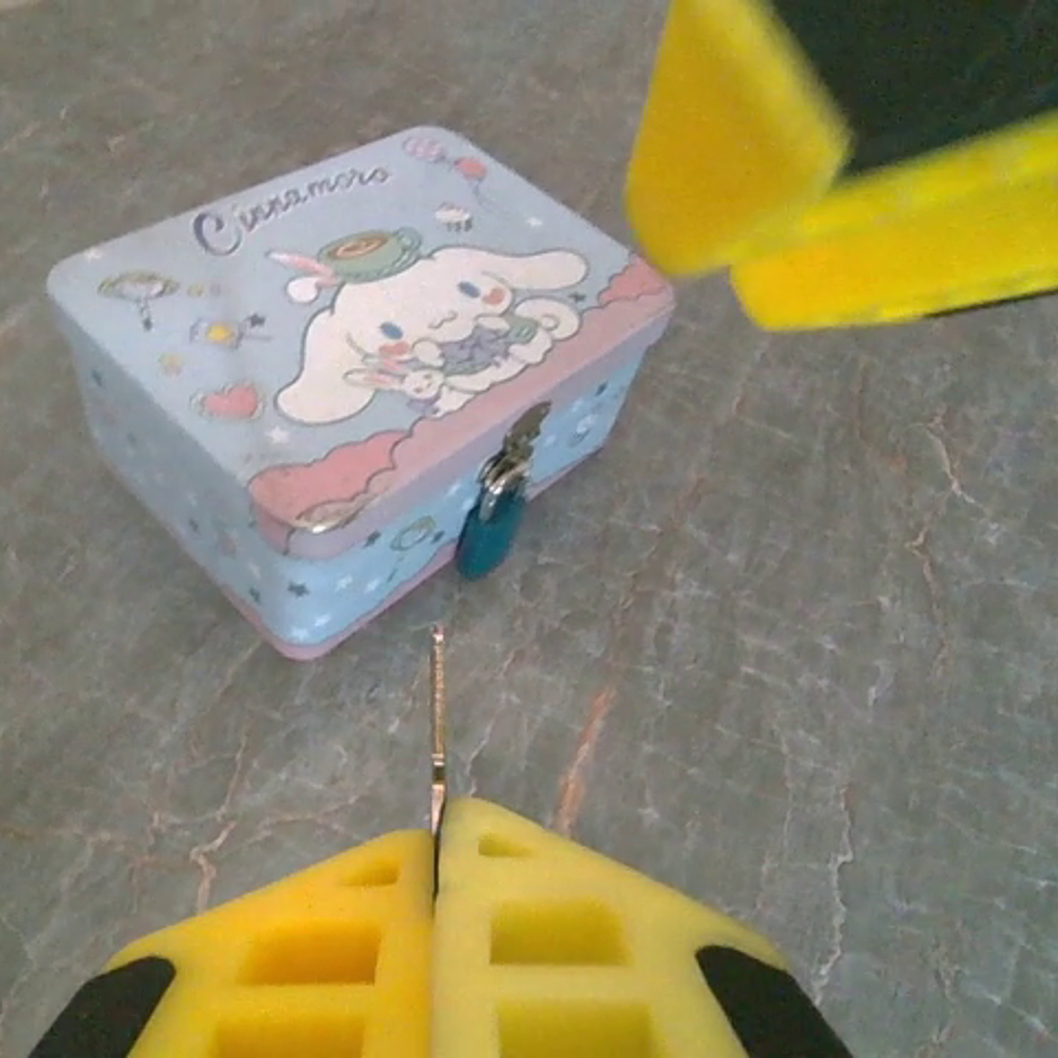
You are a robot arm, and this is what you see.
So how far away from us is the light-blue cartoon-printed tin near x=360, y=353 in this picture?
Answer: ~10.1 inches
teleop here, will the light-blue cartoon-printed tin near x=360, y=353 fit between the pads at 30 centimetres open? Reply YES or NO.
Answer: YES
